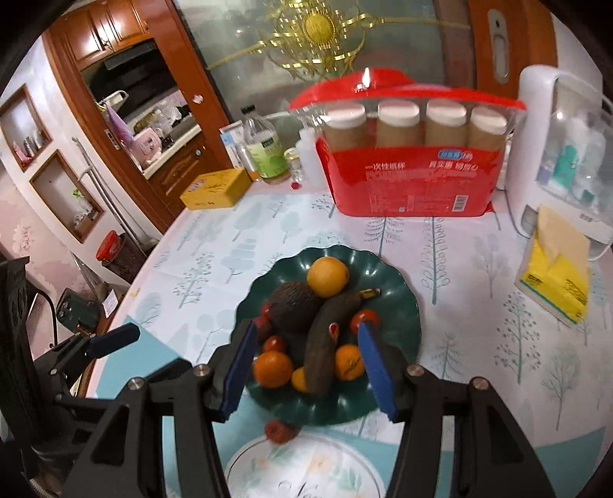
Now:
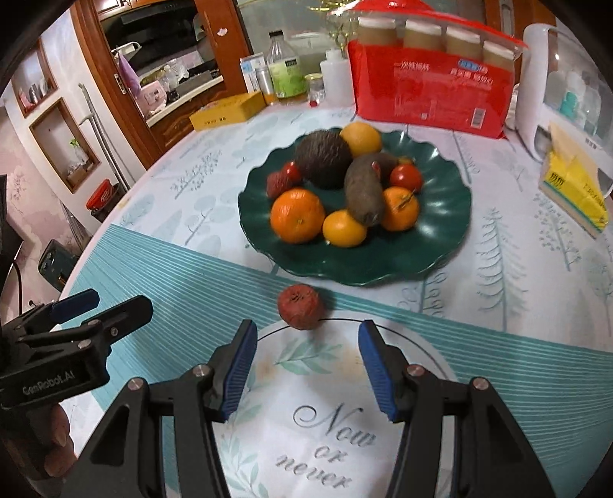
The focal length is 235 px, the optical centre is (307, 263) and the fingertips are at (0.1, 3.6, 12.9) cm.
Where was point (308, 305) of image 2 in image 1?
[283, 432]
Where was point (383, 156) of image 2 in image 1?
[348, 295]
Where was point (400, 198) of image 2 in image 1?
[348, 364]
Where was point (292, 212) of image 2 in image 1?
[267, 372]
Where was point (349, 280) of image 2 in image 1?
[312, 418]
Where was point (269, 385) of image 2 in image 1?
[264, 469]
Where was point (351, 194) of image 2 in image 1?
[310, 358]
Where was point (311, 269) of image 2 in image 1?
[285, 409]
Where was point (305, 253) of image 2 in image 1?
[280, 396]
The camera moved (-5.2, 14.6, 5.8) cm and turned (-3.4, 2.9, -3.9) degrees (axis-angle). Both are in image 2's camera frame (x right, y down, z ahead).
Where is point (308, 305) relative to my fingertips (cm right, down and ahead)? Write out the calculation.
Same point in image 1: (283, 432)
Lens distortion: too large to triangulate
Depth by eye ≈ 15.4 cm
Right of the camera = (x − centre x) × depth ÷ focal length = (308 − 307) × 15.4 ÷ 235 = 0.1 cm
Down from the camera = (y − centre y) × depth ÷ focal length = (305 − 263) × 15.4 ÷ 235 = 2.8 cm
Offset = (right, down, depth) − fingertips = (0.1, 2.8, 15.4) − (0.1, 3.6, 12.9) = (0.0, -0.8, 2.5) cm
Between the fingers? no
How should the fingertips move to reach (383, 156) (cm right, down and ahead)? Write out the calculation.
Same point in image 1: (348, 295)
Lens distortion: too large to triangulate
Depth by eye ≈ 21.6 cm
Right of the camera ≈ 7.9 cm
Down from the camera ≈ -11.2 cm
Offset = (right, down, depth) − fingertips = (7.9, -11.2, 21.6) − (0.1, 3.6, 12.9) = (7.8, -14.8, 8.7) cm
Between the fingers? no
